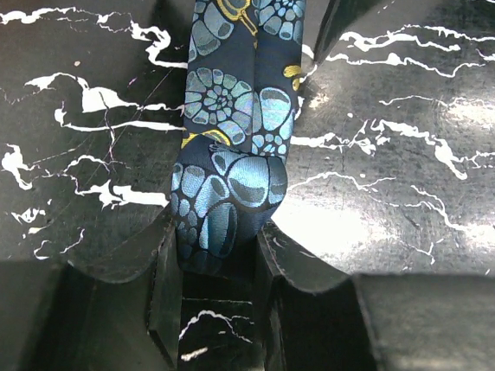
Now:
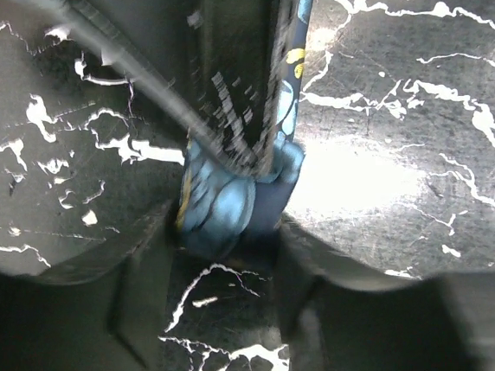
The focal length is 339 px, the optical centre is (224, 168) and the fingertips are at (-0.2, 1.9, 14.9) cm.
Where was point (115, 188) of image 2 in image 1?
[95, 235]
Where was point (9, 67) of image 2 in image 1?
out of view
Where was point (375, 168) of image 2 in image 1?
[353, 202]
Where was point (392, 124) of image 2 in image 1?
[365, 160]
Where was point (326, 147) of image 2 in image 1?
[306, 184]
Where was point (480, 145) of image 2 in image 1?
[445, 176]
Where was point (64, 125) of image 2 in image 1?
[41, 172]
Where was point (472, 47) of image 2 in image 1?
[424, 90]
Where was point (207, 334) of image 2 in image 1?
out of view
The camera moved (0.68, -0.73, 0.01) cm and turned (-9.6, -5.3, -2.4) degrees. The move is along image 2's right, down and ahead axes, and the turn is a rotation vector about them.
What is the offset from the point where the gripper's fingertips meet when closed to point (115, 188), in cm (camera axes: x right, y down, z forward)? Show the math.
Same point in image 1: (95, 235)
Lens distortion: small
Without the rotation = (95, 235) rotated by (9.6, 5.3, 2.4) degrees = (130, 172)
Parallax in y = 172 - 188 = -16 px
Pixels from centre = 172 - 168 = 4 px
Depth = (focal length · move down - pixels from centre · move ahead) / parallax = (339 · (-0.73) - 4 · 0.01) / (-16) = (-247.47 - 0.04) / (-16) = -247.51 / (-16) = 15.5 cm
Right of the camera = (x - centre x) · depth / focal length = (115 - 224) · 15.5 / 339 = -5.0 cm
Down from the camera = (y - centre y) · depth / focal length = (188 - 168) · 15.5 / 339 = 0.9 cm
Offset = (right, down, depth) - fingertips = (-5.0, 0.9, 15.5) - (-0.2, 1.9, 14.9) = (-4.8, -1.0, 0.6) cm
Would closing now pinch that exact spot? maybe
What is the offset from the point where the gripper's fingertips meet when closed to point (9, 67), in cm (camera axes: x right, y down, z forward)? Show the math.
Same point in image 1: out of view, so can't triangulate
Depth ≈ 16.1 cm
Right of the camera ≈ -10.4 cm
Down from the camera ≈ -4.8 cm
Offset = (right, down, depth) - fingertips = (-10.4, -4.8, 16.1) - (-0.2, 1.9, 14.9) = (-10.2, -6.7, 1.2) cm
Would closing now pinch that exact spot? no
